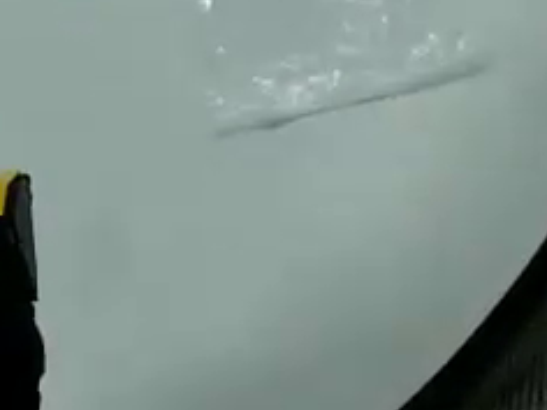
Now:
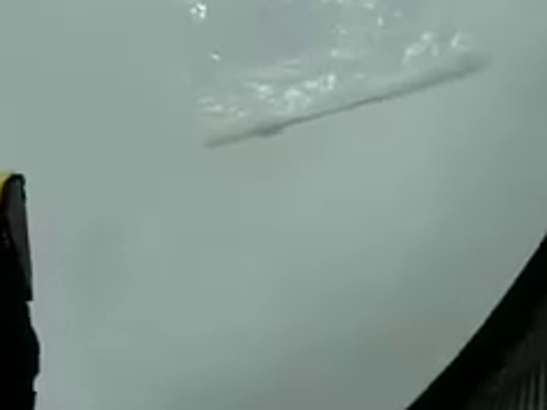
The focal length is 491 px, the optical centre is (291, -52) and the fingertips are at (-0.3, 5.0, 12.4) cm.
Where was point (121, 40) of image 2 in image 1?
[121, 35]
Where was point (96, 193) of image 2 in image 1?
[93, 188]
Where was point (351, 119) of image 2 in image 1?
[355, 116]
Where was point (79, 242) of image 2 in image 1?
[82, 231]
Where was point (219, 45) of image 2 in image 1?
[224, 39]
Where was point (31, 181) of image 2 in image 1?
[35, 179]
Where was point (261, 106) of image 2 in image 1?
[265, 100]
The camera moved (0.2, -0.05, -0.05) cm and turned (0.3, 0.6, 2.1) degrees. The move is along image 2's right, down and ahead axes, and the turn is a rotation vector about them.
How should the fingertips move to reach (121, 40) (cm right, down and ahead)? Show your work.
In image 1: (121, 35)
Lens distortion: small
Without the rotation = (121, 35) rotated by (-0.3, -0.6, -2.1) degrees = (118, 44)
Parallax in y = 44 - 40 = 4 px, too small to triangulate
Estimated depth ~ 33.4 cm
Right of the camera ~ -12.2 cm
Down from the camera ~ 6.7 cm
From the fingertips = (right, down, depth) - fingertips = (-12.2, 6.7, 33.4) - (-0.3, 5.0, 12.4) = (-11.9, 1.7, 21.0) cm
If I closed now, would that point be between the fingertips? no
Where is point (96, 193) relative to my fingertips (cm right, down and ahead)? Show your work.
In image 1: (93, 188)
Lens distortion: too large to triangulate
Estimated depth ~ 21.2 cm
Right of the camera ~ -9.9 cm
Down from the camera ~ 12.4 cm
From the fingertips = (right, down, depth) - fingertips = (-9.9, 12.4, 21.2) - (-0.3, 5.0, 12.4) = (-9.6, 7.4, 8.8) cm
If I closed now, would that point be between the fingertips? no
